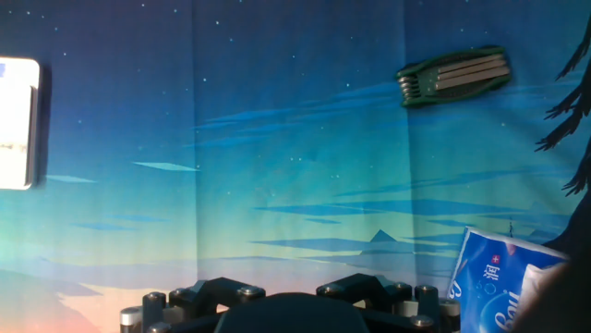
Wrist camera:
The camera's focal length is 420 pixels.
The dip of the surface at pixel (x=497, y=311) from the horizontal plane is 10 deg.
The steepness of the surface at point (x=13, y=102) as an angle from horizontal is 2 deg.
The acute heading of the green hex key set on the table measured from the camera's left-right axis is 12 deg.
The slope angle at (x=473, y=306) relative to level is 31 deg.
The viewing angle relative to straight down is 0 deg.
